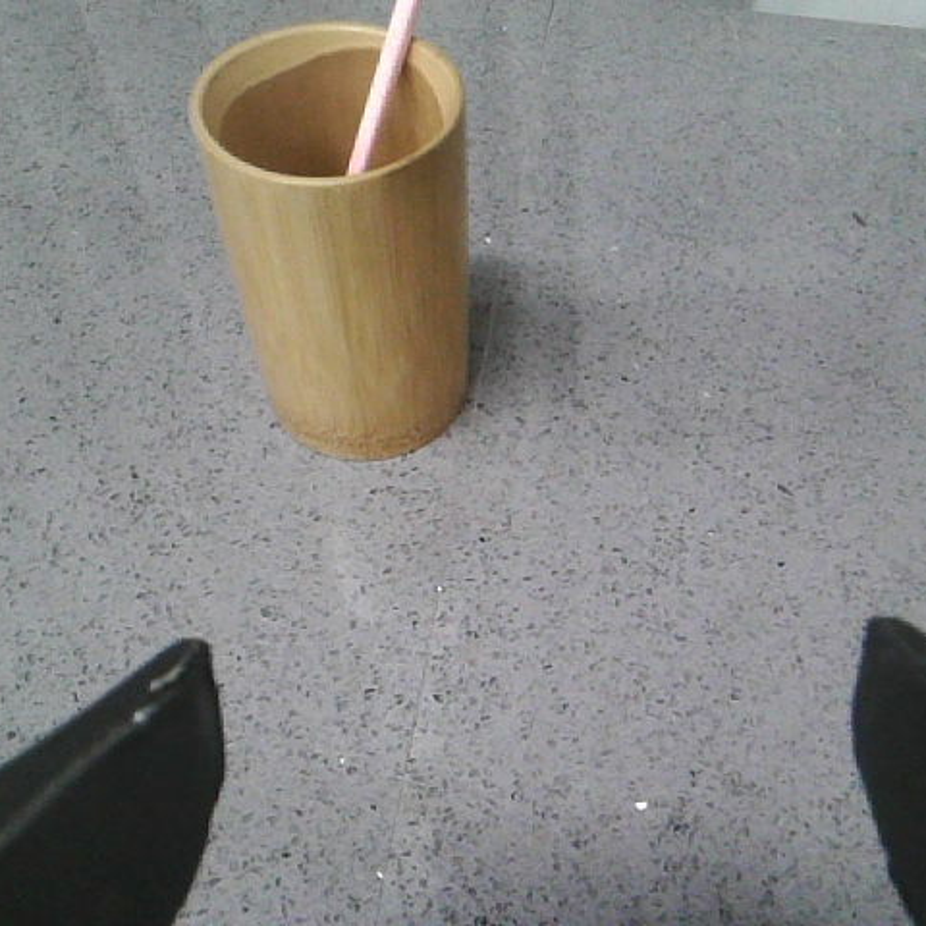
**What is the lateral distance, with direction, from the gripper tips to the thin pale pink chopstick (cm)? No need to be exact. Return JSON. Count right as positive.**
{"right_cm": -5}

**What is the lateral distance, with direction, from the gripper tips to the bamboo cylinder (cm)? No need to be exact. Return JSON. Positive means right.**
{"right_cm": -6}

**How big a vertical shift, in the gripper's own frame, aims the gripper at the thin pale pink chopstick (cm)? No need to be exact. Return JSON. Count up as positive.**
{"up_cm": 7}

**how far up or down should you move the gripper, in its own frame, to line up on the bamboo cylinder (cm)? No need to be exact. Return JSON. Count up as positive.**
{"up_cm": 2}

